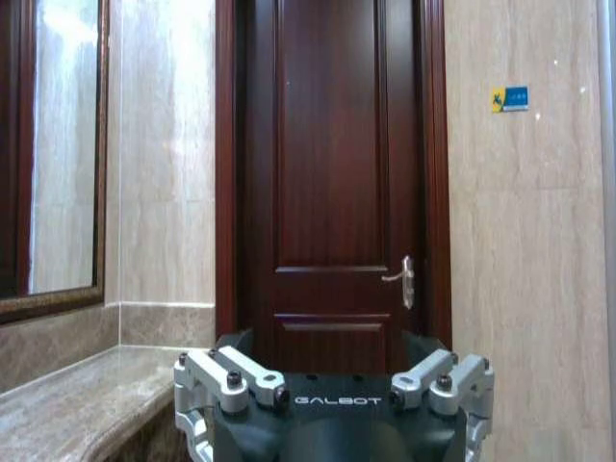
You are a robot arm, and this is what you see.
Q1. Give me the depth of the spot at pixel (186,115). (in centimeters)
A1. 120.8 centimetres

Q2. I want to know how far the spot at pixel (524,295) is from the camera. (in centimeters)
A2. 106.2 centimetres

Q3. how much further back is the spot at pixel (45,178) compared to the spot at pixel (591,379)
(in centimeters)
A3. 20.0 centimetres

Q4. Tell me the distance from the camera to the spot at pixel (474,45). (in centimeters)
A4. 112.3 centimetres

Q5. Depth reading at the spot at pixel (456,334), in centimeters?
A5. 107.3 centimetres

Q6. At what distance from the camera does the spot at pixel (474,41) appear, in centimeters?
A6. 112.4 centimetres

